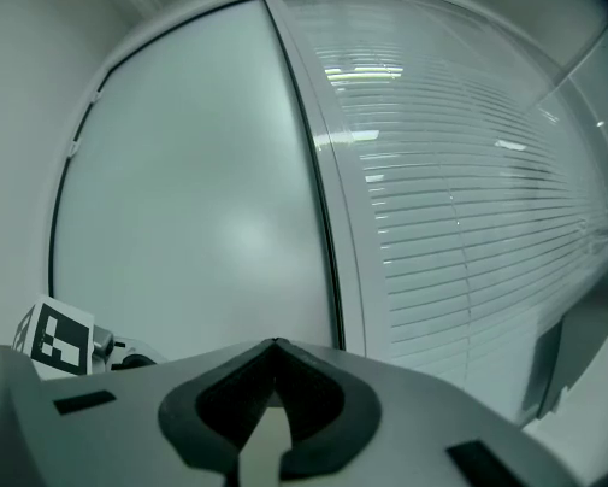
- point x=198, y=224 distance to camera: 10 in
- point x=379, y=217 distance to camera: 9 in
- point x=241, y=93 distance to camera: 11 in
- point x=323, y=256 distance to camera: 9 in
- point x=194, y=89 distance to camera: 12 in
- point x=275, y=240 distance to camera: 10 in
